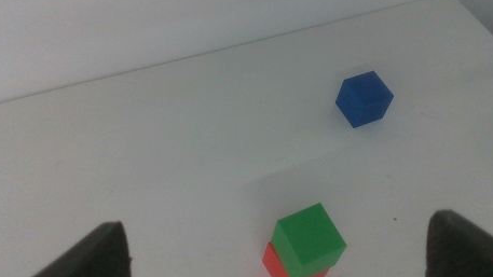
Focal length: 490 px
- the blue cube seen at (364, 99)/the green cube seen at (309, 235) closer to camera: The green cube.
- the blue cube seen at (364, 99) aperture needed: 70 millimetres.
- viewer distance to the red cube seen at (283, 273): 504 millimetres.
